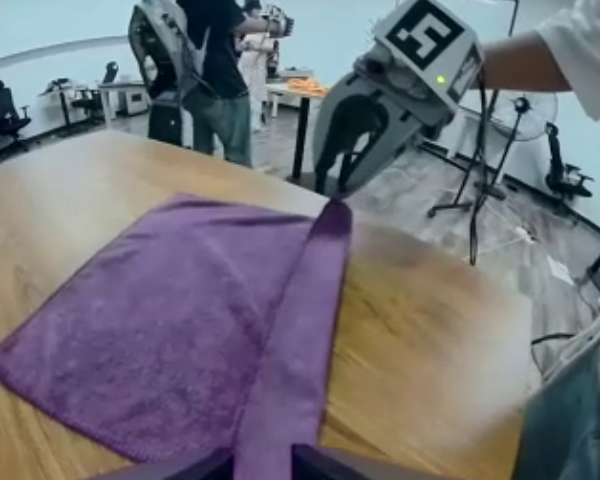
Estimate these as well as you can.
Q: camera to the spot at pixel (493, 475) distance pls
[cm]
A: 12.4 cm
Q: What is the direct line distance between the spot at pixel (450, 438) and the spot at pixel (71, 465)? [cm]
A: 22.2 cm
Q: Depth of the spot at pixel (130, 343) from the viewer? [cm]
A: 16.5 cm
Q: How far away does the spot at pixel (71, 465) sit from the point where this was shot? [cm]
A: 9.1 cm
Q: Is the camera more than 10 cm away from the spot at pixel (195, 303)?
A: yes
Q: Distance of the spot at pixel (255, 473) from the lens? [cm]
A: 11.2 cm
